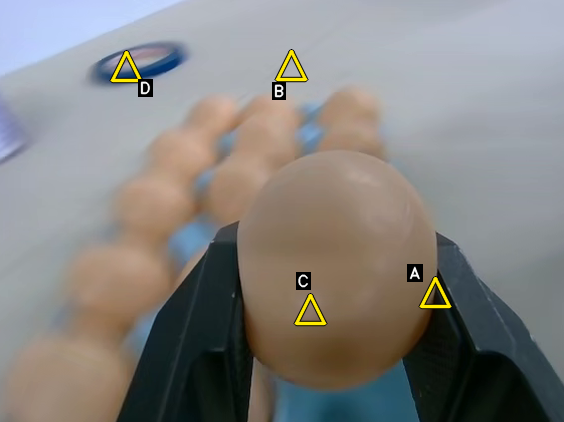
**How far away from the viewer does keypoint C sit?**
The depth is 0.065 meters.

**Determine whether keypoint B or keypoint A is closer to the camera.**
The closer one is keypoint A.

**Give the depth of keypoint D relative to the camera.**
Depth: 0.488 meters.

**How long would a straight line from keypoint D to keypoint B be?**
I get 0.211 meters.

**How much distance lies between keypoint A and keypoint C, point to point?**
I'd say 0.023 meters.

